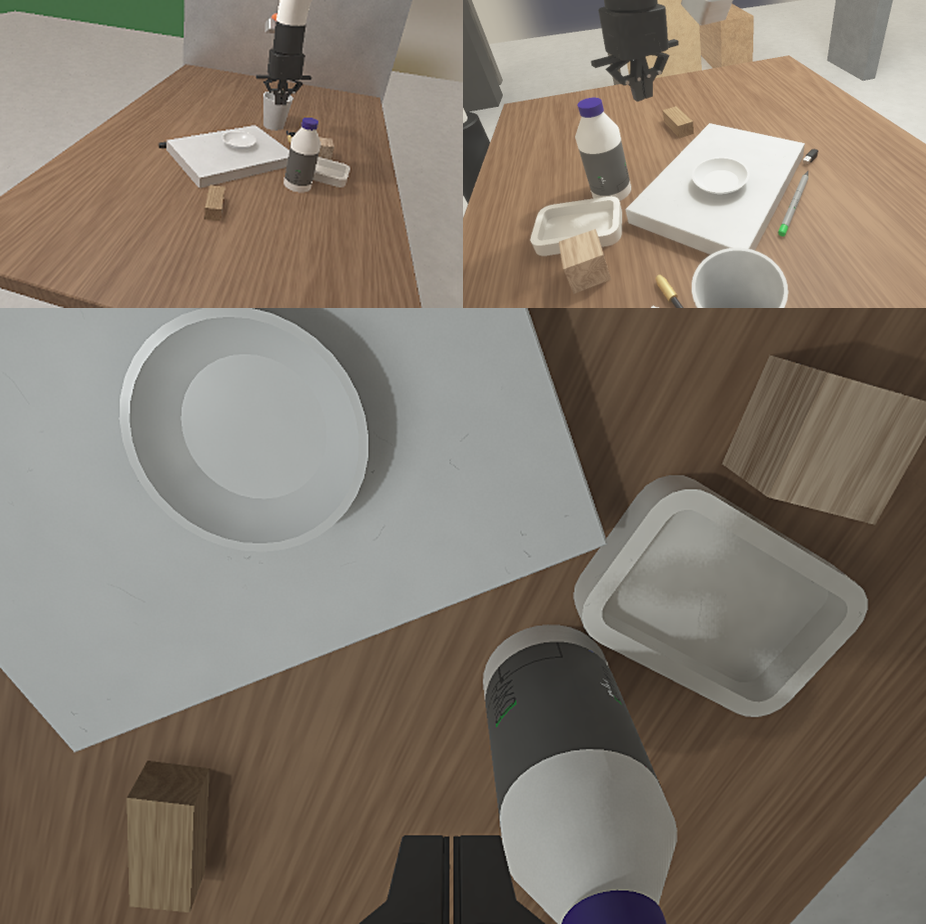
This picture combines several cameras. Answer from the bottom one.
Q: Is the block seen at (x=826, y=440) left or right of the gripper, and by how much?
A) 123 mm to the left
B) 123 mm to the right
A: B
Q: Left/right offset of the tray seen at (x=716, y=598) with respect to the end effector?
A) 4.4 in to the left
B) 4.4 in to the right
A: B
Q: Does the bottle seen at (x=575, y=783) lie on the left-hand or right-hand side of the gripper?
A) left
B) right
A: B
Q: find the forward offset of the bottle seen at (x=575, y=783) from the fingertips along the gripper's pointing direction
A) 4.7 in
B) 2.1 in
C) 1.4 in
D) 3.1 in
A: B
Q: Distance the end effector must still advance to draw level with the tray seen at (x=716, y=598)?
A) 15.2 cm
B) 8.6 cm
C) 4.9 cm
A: A
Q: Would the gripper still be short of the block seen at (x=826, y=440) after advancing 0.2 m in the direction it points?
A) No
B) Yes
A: A
